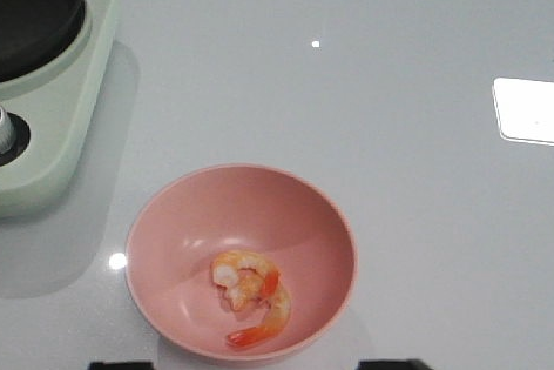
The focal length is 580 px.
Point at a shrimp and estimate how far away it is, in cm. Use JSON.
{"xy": [274, 323], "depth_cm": 35.3}
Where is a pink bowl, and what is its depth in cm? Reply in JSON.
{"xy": [216, 209], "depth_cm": 37.9}
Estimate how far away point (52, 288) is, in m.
0.386
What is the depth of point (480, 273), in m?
0.400
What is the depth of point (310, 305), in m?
0.351
